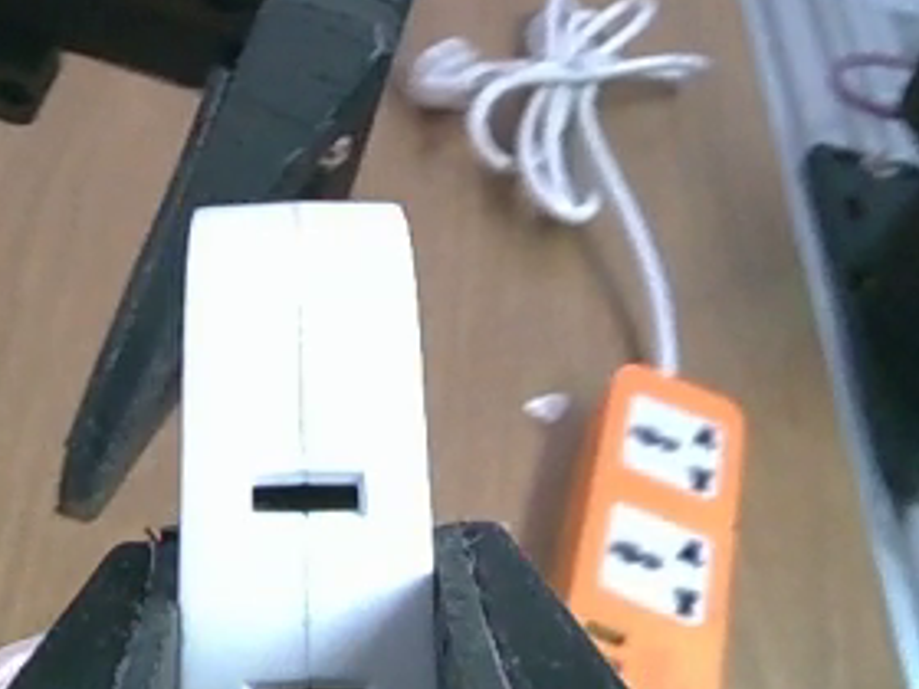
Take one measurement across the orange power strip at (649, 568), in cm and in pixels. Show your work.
Real size ~ 5.6 cm
Endpoints: (560, 561), (730, 575)
Size in pixels = sqrt((730 - 560)**2 + (575 - 561)**2) = 171 px
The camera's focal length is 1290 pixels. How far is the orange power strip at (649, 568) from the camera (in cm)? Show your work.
Depth = focal length * real size / size in pixels = 1290 * 5.6 / 171 = 42.2 cm
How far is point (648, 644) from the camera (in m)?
0.388
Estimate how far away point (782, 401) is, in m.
0.514
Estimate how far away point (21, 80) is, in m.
0.235
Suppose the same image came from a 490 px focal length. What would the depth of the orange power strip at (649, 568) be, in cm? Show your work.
Depth = focal length * real size / size in pixels = 490 * 5.6 / 171 = 16.0 cm
